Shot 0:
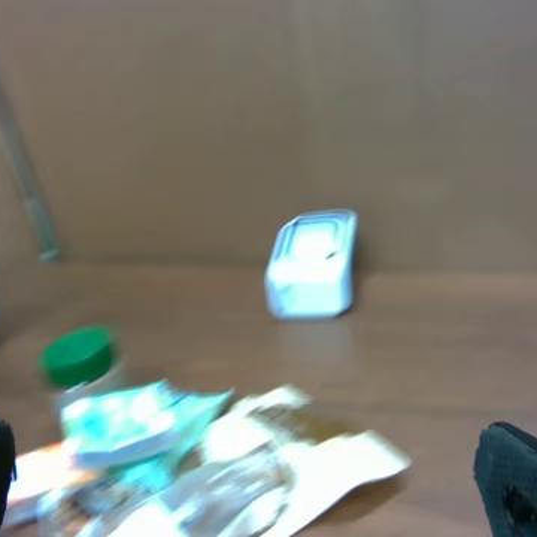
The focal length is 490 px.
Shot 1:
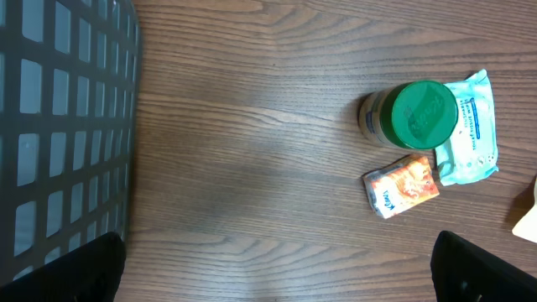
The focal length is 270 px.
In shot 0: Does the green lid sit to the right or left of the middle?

Left.

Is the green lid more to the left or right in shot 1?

Right.

